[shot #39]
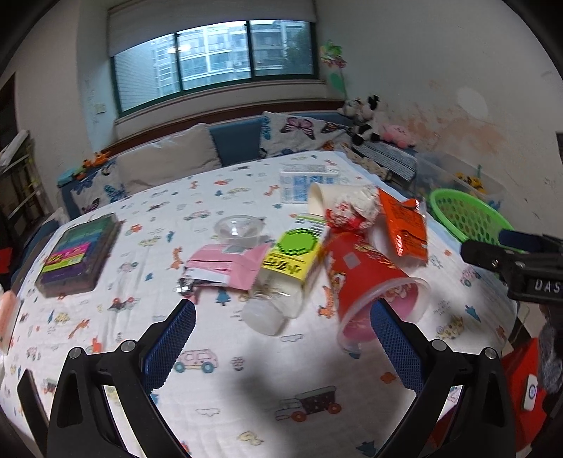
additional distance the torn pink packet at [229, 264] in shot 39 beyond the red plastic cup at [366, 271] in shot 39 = 58 mm
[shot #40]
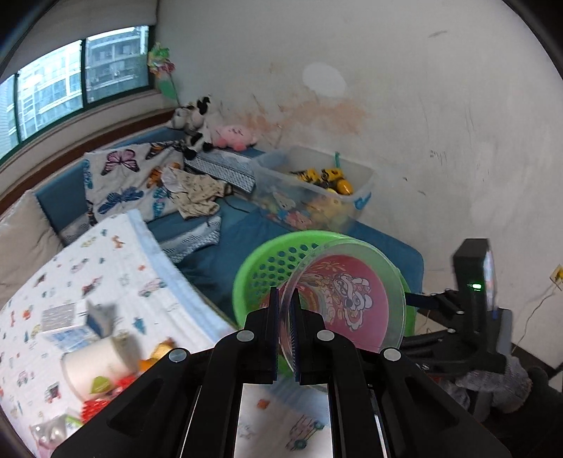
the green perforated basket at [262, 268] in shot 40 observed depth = 354 mm
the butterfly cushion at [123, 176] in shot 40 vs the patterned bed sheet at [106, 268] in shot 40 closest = the patterned bed sheet
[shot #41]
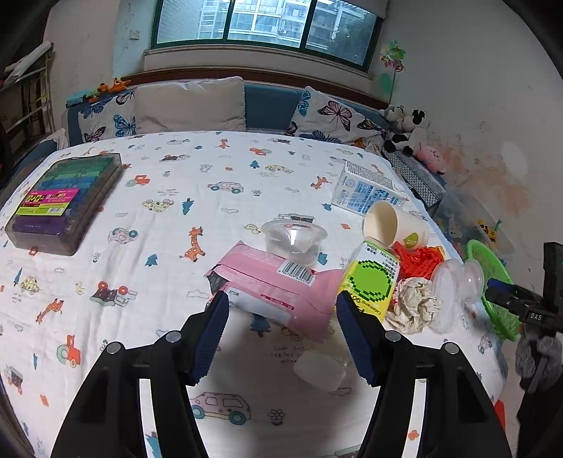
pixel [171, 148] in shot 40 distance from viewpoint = 1023 mm
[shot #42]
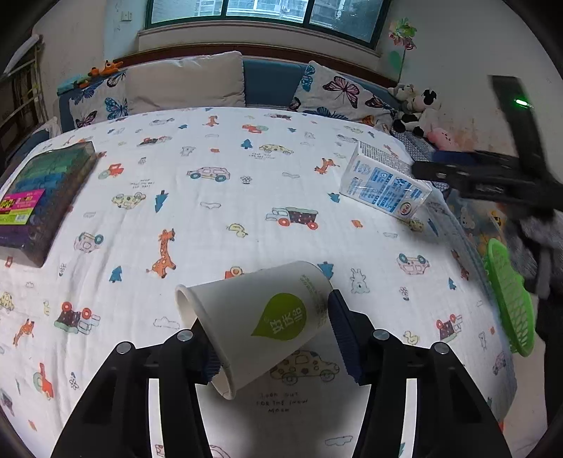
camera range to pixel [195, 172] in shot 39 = 1088 mm
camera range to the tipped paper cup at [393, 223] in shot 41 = 246 mm
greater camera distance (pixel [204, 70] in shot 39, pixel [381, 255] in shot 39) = pixel [204, 70] in shot 39
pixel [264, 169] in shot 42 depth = 272 mm
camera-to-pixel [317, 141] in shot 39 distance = 1205 mm
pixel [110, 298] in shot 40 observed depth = 259 mm
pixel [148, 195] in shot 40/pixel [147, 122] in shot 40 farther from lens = pixel [147, 122] in shot 40
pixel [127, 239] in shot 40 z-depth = 366 mm
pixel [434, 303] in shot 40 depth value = 216 mm
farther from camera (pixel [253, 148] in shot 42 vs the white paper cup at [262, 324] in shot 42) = pixel [253, 148] in shot 42
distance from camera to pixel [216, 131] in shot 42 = 319 mm
